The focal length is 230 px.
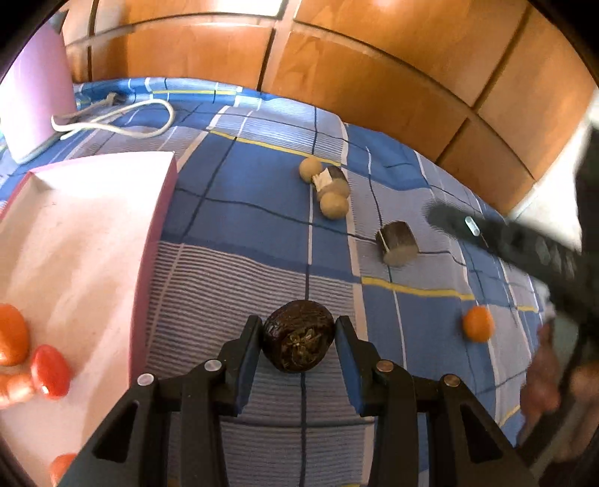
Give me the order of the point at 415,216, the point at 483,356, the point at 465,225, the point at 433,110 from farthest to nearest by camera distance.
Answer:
the point at 433,110, the point at 415,216, the point at 483,356, the point at 465,225

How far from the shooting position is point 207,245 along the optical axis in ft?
0.505

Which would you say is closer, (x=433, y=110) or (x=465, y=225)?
(x=465, y=225)

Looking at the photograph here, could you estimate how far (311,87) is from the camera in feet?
1.000

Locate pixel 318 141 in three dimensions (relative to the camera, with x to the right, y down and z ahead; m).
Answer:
(0.027, -0.155, 0.269)

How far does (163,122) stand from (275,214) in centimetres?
20.6

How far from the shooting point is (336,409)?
0.115 m

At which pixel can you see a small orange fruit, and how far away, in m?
(478, 324), 0.166 m

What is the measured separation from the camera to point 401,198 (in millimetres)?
271

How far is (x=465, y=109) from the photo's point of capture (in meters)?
0.287

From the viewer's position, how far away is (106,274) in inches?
4.43

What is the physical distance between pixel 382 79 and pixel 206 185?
0.341 meters

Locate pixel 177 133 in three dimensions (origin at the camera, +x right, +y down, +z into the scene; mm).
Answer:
(-140, -149, 212)

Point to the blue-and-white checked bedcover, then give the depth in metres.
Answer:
(240, 180), 0.201 metres

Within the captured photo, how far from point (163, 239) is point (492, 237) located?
21.1 centimetres

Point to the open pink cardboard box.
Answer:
[150, 240]

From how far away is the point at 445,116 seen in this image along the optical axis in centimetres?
31.4

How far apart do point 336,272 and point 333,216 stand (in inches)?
2.17

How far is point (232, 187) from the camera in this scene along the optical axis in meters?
0.193

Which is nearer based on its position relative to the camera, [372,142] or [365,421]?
[365,421]
